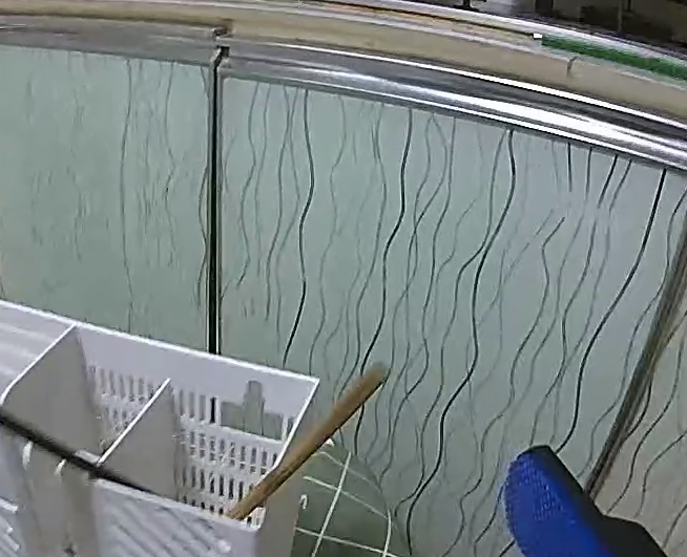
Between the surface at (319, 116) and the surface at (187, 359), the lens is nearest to the surface at (187, 359).
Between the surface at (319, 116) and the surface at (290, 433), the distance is 339mm.
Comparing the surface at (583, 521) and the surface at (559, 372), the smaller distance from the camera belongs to the surface at (583, 521).
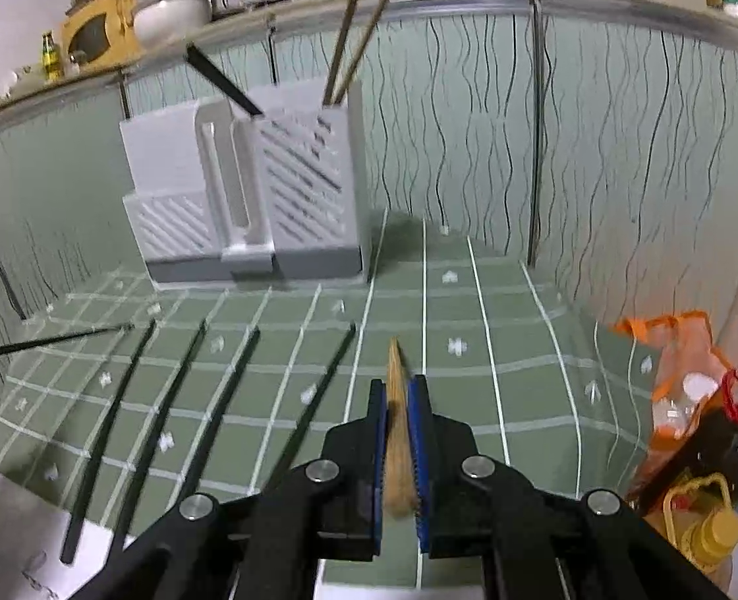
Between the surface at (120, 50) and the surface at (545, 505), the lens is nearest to the surface at (545, 505).
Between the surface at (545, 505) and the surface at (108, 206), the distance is 1031mm.
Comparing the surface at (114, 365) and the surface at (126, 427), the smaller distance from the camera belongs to the surface at (126, 427).
